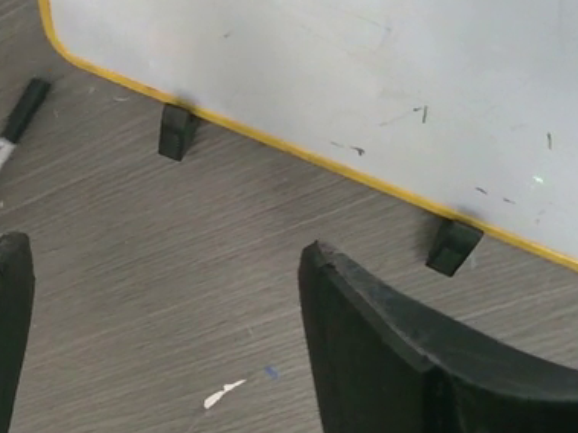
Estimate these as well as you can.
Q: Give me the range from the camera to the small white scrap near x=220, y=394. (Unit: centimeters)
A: 35.3 cm, roughly.
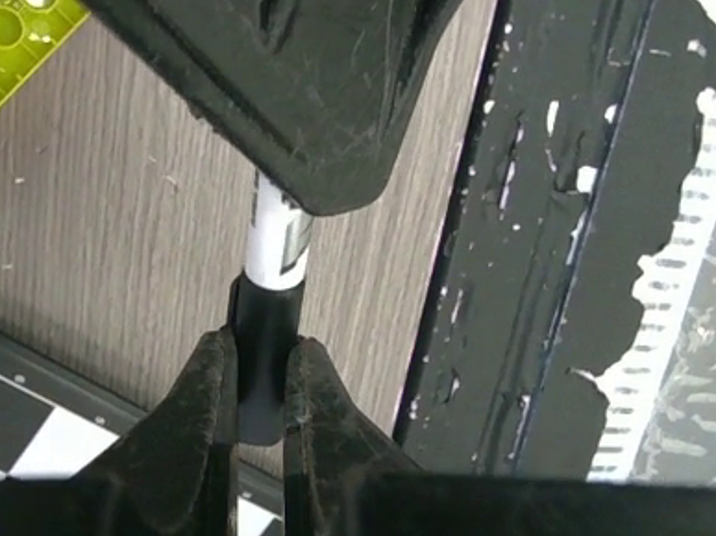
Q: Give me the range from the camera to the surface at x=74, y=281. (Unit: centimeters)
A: 30.5 cm, roughly.
